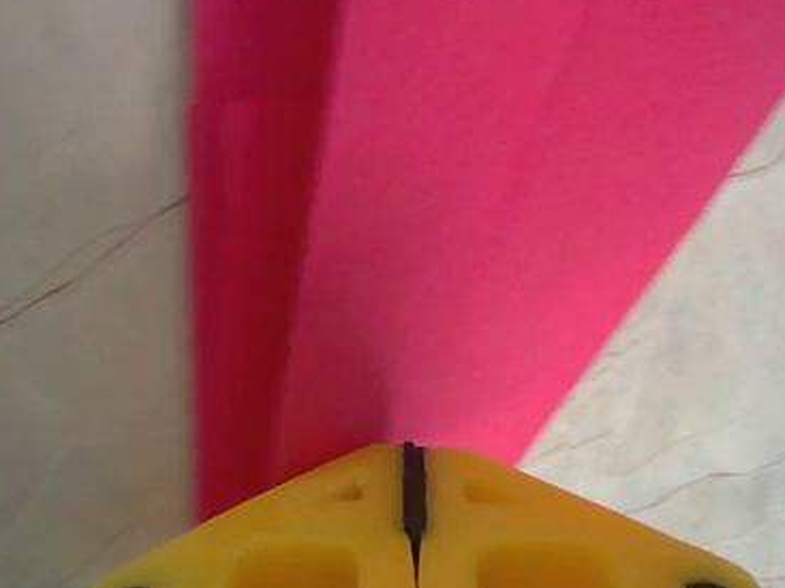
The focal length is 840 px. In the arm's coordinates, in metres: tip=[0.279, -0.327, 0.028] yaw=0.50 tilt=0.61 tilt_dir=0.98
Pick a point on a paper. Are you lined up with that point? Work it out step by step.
Paper: at (529, 90)
Spot straight below the gripper: (369, 454)
Error right in the picture ~ 0.019 m
Error up in the picture ~ 0.043 m
Picture right, in the arm's axes = (cos(yaw), sin(yaw)) = (cos(0.50), sin(0.50)) = (0.878, 0.479)
Picture up, in the arm's axes = (-sin(yaw), cos(yaw)) = (-0.479, 0.878)
Move = error right * picture right + error up * picture up = 0.019 * (0.878, 0.479) + 0.043 * (-0.479, 0.878) = (-0.004, 0.047) m
New position = tip + move = (0.279, -0.327) + (-0.004, 0.047) = (0.275, -0.280) m
Distance to move = sqrt((-0.004)**2 + 0.047**2) = 0.047 m
Lined up (within 0.02 m)? 0.047 >= 0.02, so no
